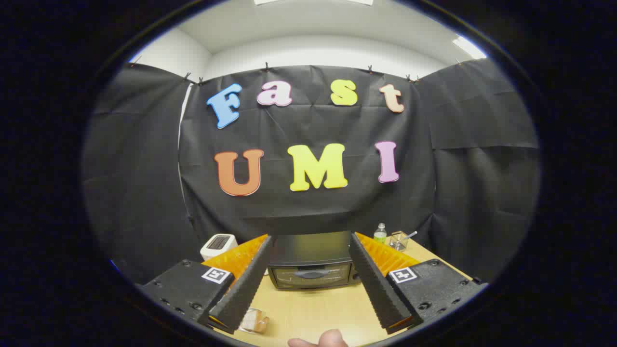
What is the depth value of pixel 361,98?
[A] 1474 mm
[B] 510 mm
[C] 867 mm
C

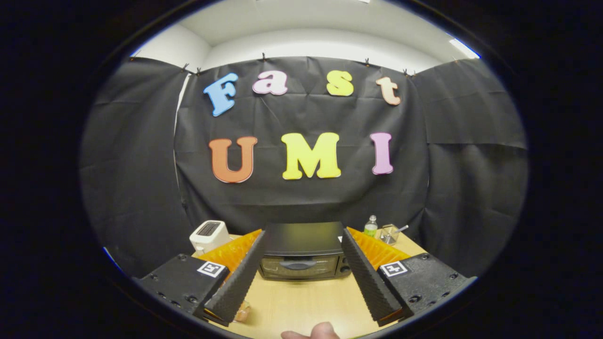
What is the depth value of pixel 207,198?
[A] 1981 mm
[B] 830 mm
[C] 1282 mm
B

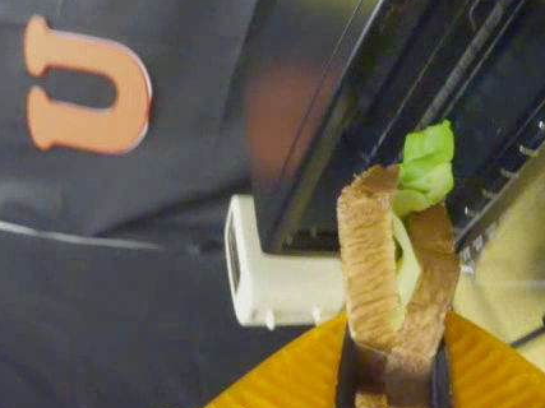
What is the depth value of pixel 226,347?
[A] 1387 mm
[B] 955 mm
B

